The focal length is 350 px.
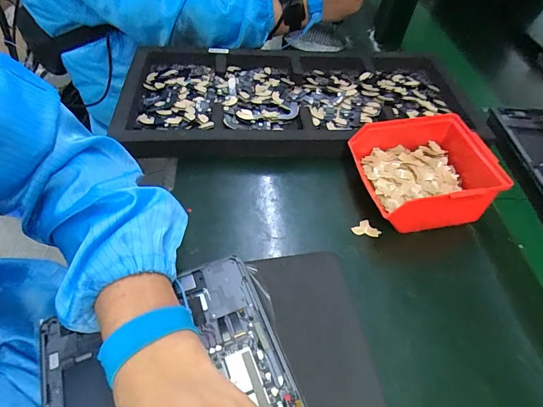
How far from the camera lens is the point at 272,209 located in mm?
397

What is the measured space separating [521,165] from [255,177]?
13.25 inches

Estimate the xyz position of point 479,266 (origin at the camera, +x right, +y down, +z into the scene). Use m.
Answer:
(0.219, 0.066, 0.370)

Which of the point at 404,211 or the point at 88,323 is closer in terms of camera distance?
the point at 88,323

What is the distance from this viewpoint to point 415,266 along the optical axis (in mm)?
371

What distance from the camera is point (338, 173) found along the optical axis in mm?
419

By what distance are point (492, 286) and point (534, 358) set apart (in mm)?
72

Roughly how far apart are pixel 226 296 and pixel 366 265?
0.152 m

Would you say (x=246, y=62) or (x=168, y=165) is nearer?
(x=168, y=165)

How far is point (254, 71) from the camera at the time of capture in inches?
21.65

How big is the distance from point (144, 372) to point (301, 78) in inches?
18.12

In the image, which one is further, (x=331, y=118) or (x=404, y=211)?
(x=331, y=118)

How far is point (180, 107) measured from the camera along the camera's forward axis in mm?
478

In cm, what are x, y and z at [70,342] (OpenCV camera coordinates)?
(-15.6, 10.8, 27.8)

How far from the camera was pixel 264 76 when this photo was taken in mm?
548

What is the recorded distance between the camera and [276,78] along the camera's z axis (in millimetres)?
543

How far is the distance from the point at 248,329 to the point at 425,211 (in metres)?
0.209

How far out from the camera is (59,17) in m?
0.619

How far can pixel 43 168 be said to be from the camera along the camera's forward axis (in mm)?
278

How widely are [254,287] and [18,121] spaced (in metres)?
0.216

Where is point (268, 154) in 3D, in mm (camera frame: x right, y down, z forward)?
(-3, -60, 432)

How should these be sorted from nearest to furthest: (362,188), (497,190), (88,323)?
(88,323) < (497,190) < (362,188)

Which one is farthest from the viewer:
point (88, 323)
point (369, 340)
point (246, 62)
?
point (246, 62)
